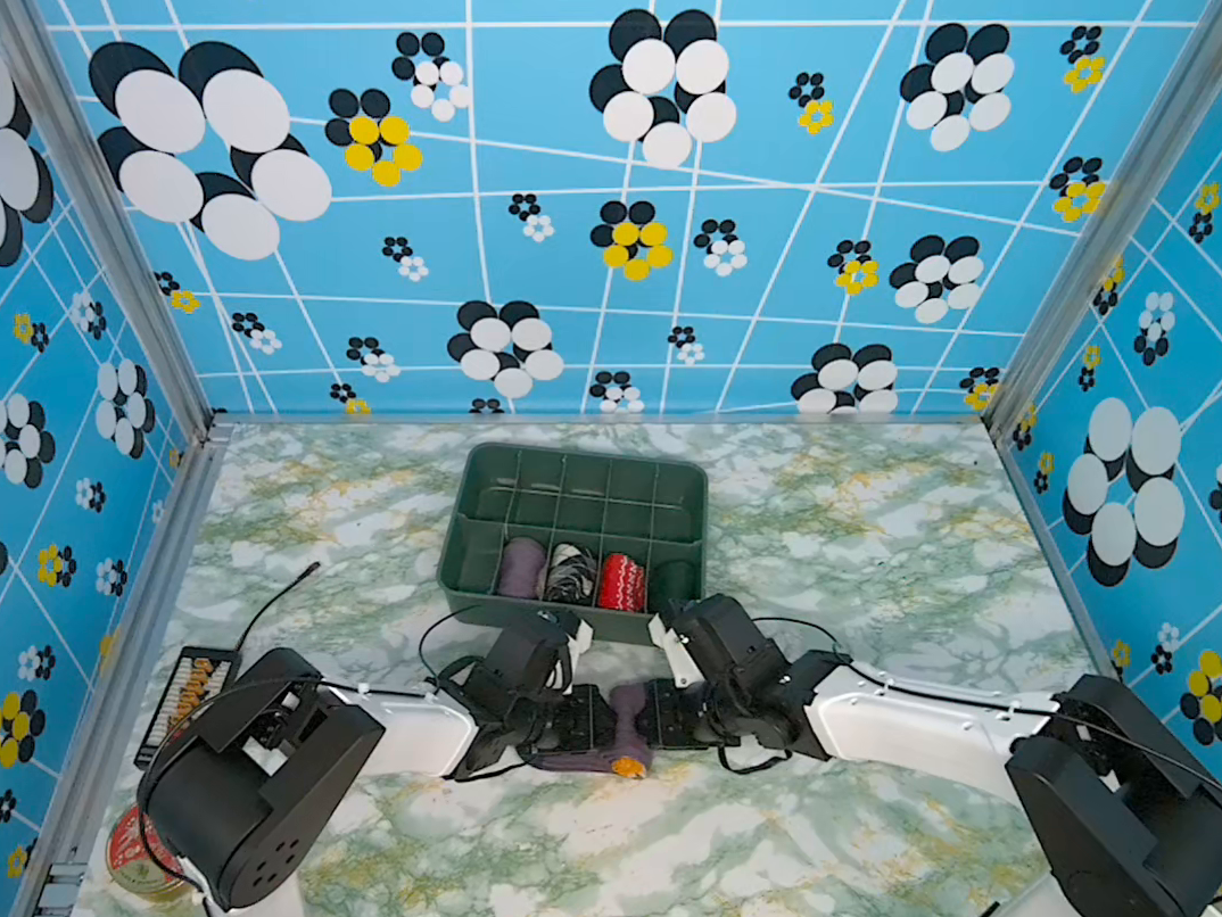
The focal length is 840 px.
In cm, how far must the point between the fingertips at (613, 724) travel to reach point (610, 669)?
7.5
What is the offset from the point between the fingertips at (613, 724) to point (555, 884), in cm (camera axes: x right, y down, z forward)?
-6.5, 13.4, -8.9
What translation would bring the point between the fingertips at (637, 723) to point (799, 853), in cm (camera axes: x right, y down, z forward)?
15.6, 11.5, -5.9
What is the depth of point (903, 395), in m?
1.232
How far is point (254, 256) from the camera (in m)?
1.060
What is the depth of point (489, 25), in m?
0.857
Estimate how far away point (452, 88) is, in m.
0.906
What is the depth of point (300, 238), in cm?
104.5
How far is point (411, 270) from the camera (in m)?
1.083
